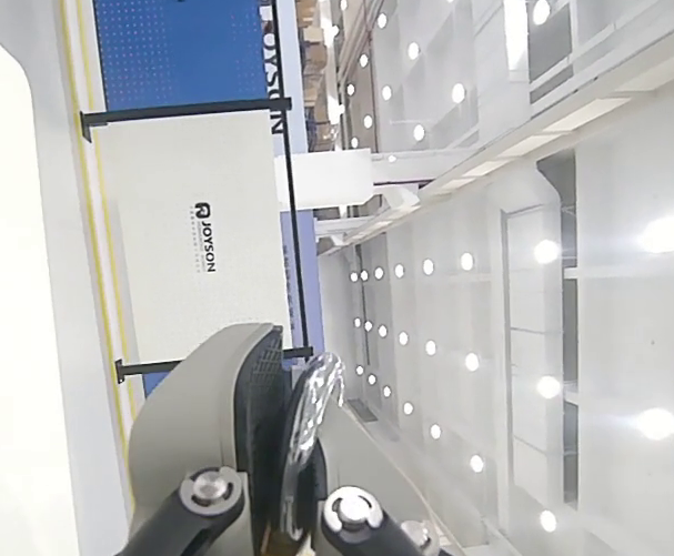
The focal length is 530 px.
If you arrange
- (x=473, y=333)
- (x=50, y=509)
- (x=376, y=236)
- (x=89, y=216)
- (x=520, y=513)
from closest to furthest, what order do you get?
(x=50, y=509) < (x=89, y=216) < (x=520, y=513) < (x=473, y=333) < (x=376, y=236)

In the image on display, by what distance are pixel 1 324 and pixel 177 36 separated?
301.5 cm

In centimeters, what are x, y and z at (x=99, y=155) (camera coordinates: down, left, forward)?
(-69.9, 135.6, 308.6)

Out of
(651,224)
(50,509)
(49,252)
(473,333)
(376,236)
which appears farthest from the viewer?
(376,236)

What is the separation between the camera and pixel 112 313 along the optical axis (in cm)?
313.0

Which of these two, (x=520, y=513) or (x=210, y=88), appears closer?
(x=210, y=88)

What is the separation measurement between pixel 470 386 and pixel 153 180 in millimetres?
9946

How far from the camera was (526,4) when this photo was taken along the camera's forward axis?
10.095 m

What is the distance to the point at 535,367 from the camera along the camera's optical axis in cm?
1017.9

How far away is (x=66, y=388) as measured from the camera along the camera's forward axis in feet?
7.847

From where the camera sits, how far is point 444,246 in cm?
1260.9

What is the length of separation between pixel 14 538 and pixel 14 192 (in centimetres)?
33.8

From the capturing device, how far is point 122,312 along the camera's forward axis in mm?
3135

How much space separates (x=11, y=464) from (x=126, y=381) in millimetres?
2924

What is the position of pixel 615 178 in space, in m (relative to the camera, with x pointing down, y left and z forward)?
(-1.492, -4.241, 8.717)

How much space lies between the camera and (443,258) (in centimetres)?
1262.0

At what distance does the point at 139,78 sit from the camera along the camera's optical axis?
3.084m

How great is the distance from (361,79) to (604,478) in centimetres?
1064.1

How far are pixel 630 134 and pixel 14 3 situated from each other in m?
8.369

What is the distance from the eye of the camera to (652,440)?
7.784 meters

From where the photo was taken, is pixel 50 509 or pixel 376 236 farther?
pixel 376 236

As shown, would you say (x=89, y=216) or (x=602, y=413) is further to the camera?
(x=602, y=413)

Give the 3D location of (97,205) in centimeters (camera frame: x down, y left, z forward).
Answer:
(-42.4, 139.1, 309.4)
